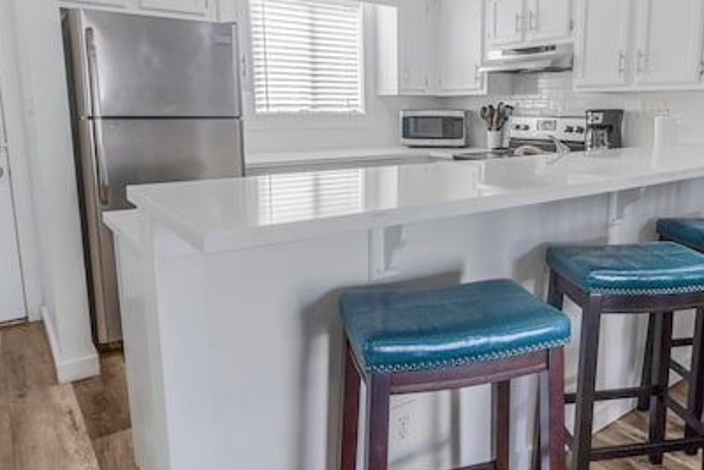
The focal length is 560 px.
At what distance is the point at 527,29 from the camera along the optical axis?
12.0ft

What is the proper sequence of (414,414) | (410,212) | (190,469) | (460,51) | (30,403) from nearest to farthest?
(410,212), (190,469), (414,414), (30,403), (460,51)

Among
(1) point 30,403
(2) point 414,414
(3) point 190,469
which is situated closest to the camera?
(3) point 190,469

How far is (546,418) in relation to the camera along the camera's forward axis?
3.97 ft

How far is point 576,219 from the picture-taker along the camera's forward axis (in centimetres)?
181

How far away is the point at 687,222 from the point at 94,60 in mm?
2655

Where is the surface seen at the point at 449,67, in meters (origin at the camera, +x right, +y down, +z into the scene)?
(0.79, -1.35, 4.38)

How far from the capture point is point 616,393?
69.5 inches

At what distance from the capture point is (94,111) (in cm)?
281

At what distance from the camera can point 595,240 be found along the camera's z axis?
6.13 feet

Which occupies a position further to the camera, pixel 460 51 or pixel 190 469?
pixel 460 51

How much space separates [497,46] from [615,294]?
2994 millimetres

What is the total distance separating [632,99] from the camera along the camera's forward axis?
3.37 m

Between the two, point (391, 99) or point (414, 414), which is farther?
point (391, 99)

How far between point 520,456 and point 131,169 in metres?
2.24

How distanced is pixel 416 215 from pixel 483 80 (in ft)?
11.1

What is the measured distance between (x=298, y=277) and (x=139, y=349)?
559 millimetres

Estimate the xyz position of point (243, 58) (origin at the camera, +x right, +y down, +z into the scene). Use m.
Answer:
(-0.71, -1.19, 3.84)

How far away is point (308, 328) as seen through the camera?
1.37m

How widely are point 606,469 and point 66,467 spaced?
6.16 ft

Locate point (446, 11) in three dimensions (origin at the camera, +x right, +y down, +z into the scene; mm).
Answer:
(767, -1811, 4374)

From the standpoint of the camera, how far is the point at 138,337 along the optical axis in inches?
63.1

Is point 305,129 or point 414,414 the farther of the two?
point 305,129
